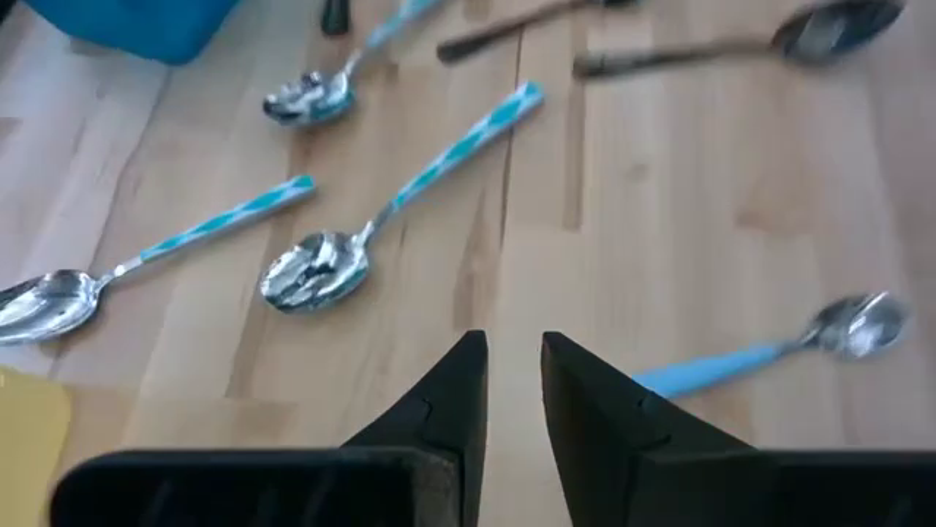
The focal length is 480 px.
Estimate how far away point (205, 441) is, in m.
0.228
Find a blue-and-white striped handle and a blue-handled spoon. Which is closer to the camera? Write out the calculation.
Blue-and-white striped handle: at (524, 100), depth ≈ 28.6 cm
Blue-handled spoon: at (316, 273), depth ≈ 23.9 cm
Comparison: 23.9 < 28.6
Closer: blue-handled spoon
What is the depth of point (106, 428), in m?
0.230
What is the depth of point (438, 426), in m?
0.063
